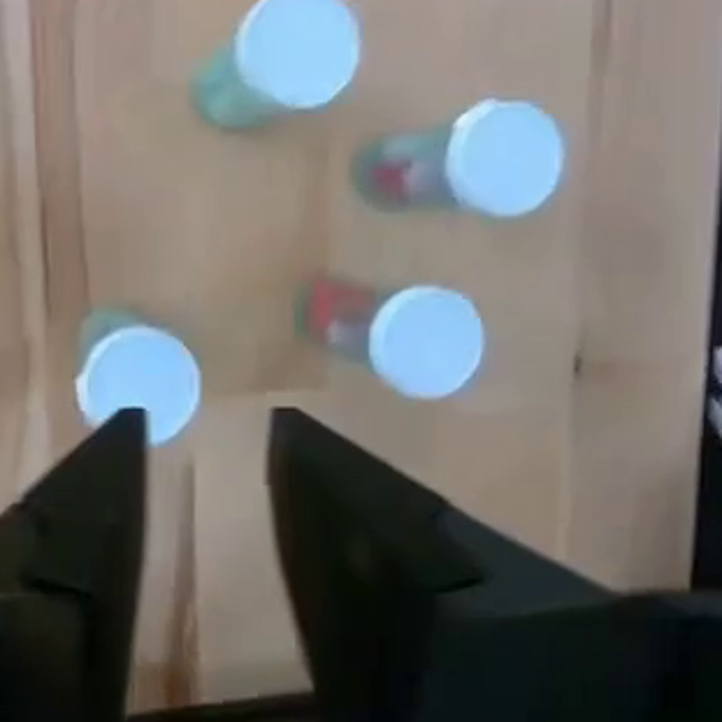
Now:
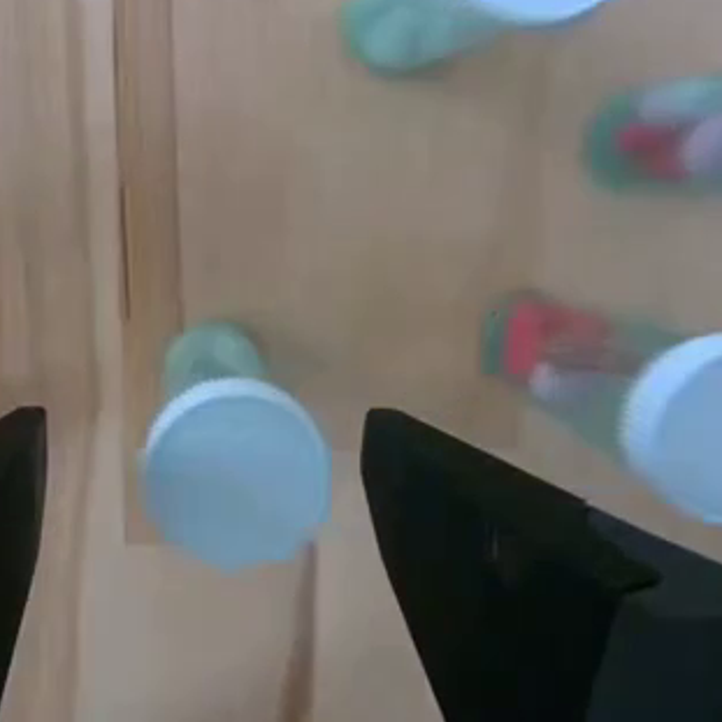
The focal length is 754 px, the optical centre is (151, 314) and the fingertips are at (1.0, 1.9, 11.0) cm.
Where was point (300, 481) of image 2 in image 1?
[179, 390]
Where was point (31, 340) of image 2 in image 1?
out of view
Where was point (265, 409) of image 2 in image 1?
[157, 340]
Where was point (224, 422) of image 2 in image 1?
[130, 353]
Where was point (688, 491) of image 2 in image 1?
[403, 381]
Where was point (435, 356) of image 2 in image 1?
[265, 321]
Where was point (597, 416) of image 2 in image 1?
[360, 346]
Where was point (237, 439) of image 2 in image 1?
[139, 364]
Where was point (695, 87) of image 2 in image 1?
[408, 141]
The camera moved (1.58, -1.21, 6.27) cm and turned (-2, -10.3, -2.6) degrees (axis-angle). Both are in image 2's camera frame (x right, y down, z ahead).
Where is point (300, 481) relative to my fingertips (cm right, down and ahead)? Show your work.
Same point in image 1: (179, 390)
Lens distortion: small
Corrected for the turn = (179, 390) rotated by (2, 10.3, 2.6) degrees = (314, 369)
Shift in y = 369 - 481 = -112 px
Pixels from centre = 369 - 314 = 55 px
Depth = (focal length × move down - pixels from centre × move ahead) / shift = (754 × (-1.21) - 55 × 6.27) / (-112) = (-912.34 - 344.85) / (-112) = -1257.19 / (-112) = 11.2 cm
Right of the camera = (x - centre x) × depth / focal length = (300 - 151) × 11.2 / 754 = 2.2 cm
Down from the camera = (y - centre y) × depth / focal length = (481 - 314) × 11.2 / 754 = 2.5 cm
From the fingertips = (right, down, depth) - fingertips = (2.2, 2.5, 11.2) - (1.0, 1.9, 11.0) = (1.2, 0.6, 0.2) cm
Would closing now pinch that exact spot? yes
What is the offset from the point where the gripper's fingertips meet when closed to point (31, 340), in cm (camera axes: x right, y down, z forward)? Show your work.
Same point in image 1: out of view, so can't triangulate
Depth ≈ 16.9 cm
Right of the camera = (x - centre x) × depth / focal length = (31 - 151) × 16.9 / 754 = -2.7 cm
Down from the camera = (y - centre y) × depth / focal length = (340 - 314) × 16.9 / 754 = 0.6 cm
From the fingertips = (right, down, depth) - fingertips = (-2.7, 0.6, 16.9) - (1.0, 1.9, 11.0) = (-3.7, -1.3, 5.9) cm
Would closing now pinch that exact spot? no
